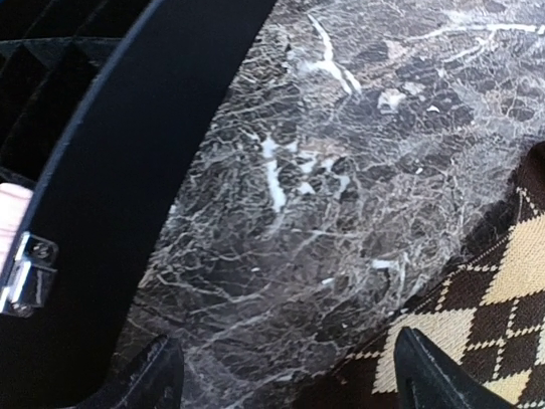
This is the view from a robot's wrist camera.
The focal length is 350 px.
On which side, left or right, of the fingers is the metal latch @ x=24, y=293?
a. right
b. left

b

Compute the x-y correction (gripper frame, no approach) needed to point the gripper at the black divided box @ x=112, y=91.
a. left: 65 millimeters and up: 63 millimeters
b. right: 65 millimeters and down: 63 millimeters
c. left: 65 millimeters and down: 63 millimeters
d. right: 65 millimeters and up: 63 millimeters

a

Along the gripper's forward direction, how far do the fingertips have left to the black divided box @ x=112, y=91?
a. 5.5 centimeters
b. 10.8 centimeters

a

